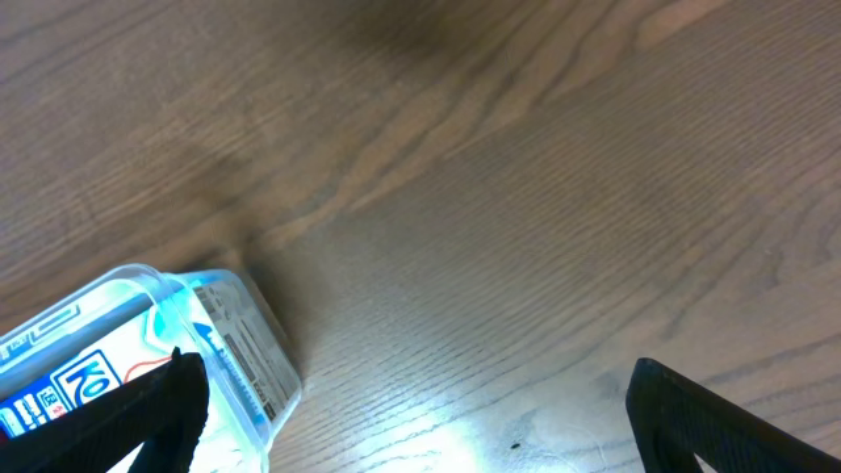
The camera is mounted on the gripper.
**How far must the fingertips go to be at the container at (x=107, y=335)?
A) 11 in
B) 2 in
C) 3 in
D) 6 in**
A

